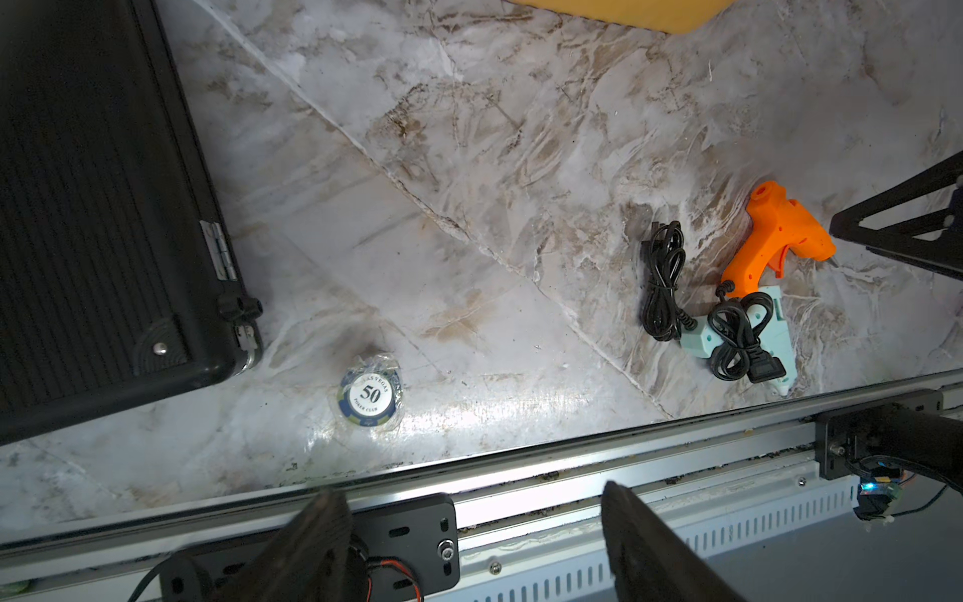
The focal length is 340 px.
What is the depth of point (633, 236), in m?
0.303
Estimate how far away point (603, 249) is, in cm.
29.6
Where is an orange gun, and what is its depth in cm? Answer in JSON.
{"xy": [787, 229], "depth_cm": 31.8}
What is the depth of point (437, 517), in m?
0.265
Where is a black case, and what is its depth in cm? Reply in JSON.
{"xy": [128, 312], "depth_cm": 16.5}
